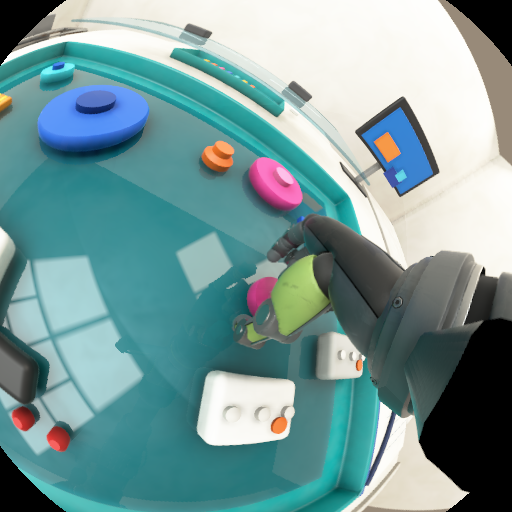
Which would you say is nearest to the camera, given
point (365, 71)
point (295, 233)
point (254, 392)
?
point (254, 392)

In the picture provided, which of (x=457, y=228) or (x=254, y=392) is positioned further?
(x=457, y=228)

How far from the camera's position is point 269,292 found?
0.606 feet

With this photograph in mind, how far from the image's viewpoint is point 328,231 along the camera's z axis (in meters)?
0.10

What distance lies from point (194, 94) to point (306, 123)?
0.92m

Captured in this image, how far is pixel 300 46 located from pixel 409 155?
110.7 cm

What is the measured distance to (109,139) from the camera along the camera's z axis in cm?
13.5

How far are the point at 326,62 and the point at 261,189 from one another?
1.53 m

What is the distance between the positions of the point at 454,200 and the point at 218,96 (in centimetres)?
247.7

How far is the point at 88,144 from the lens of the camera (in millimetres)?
119

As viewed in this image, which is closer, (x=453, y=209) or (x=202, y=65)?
(x=202, y=65)

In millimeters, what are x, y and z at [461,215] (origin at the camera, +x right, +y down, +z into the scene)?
(2143, -422, 1140)

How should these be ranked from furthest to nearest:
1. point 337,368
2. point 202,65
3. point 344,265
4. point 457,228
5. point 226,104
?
point 457,228
point 202,65
point 226,104
point 337,368
point 344,265

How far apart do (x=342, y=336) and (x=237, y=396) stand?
0.16 meters

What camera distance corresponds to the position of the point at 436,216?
142.8 centimetres

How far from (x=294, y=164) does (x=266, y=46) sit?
136.7 centimetres

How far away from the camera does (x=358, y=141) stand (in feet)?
4.34

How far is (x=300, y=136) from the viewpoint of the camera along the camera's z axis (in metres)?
0.65

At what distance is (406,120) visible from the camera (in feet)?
1.68

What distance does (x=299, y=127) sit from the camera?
730 mm

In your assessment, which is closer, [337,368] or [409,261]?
[337,368]

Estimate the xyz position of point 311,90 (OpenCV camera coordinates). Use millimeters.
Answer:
(430, -1281, 1054)

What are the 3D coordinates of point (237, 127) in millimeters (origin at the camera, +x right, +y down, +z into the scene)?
(-39, -271, 342)
